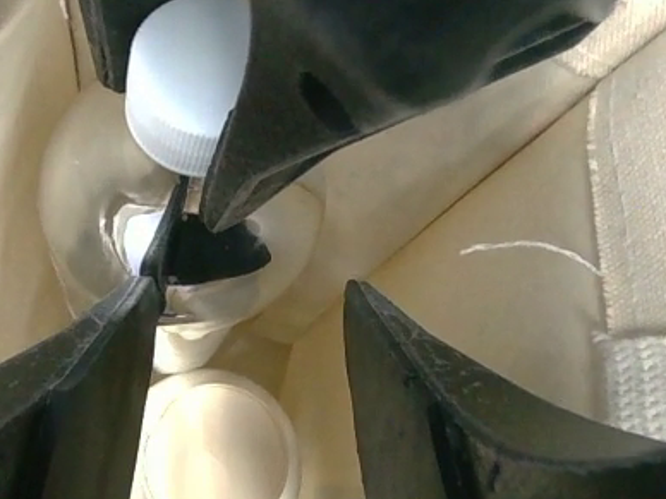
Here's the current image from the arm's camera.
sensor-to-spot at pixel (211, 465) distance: 0.215 meters
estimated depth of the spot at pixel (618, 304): 0.141 meters
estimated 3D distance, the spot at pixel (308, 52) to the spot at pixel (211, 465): 0.179 meters
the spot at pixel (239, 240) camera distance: 0.150 meters
